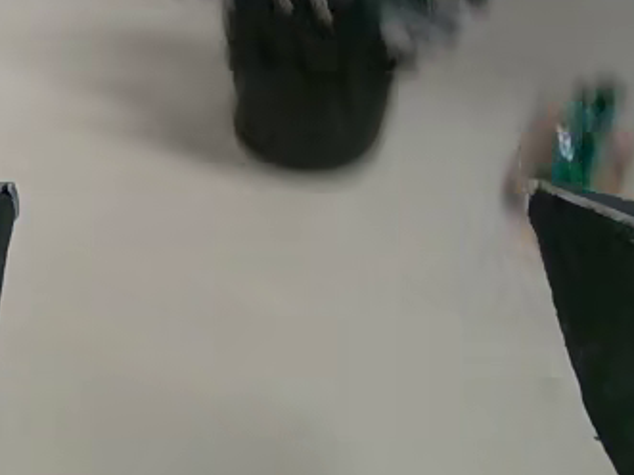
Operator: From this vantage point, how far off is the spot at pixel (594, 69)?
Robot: 26.5 centimeters.
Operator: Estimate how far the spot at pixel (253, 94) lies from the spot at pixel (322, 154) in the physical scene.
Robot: 2.8 centimeters.
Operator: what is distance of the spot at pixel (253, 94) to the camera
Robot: 19.9 centimeters.
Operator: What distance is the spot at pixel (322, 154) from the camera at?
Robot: 21.5 centimeters.
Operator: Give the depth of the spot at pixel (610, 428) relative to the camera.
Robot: 9.0 centimeters.
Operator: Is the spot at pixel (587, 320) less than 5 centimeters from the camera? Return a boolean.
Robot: False
